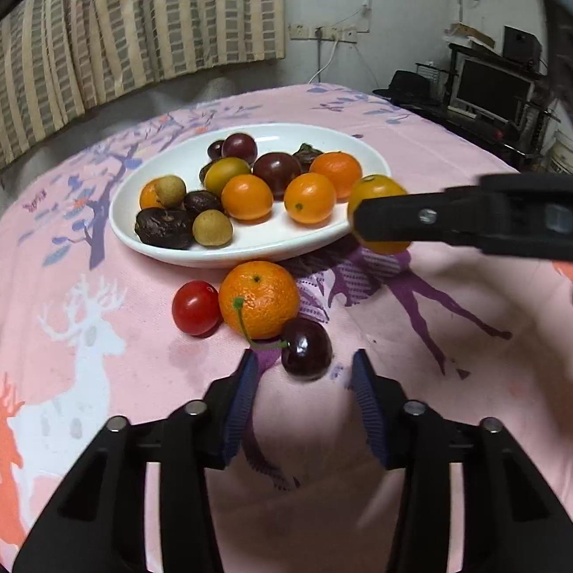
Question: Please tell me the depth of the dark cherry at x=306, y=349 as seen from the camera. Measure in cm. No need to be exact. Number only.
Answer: 13

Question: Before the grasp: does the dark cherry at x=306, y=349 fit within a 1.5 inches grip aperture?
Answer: Yep

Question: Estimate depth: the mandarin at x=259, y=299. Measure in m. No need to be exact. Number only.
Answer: 0.13

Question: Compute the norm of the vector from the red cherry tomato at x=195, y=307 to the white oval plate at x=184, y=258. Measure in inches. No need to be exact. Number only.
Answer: 1

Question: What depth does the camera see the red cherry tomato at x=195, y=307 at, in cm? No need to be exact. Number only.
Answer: 14

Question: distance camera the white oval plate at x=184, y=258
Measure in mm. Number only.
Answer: 140

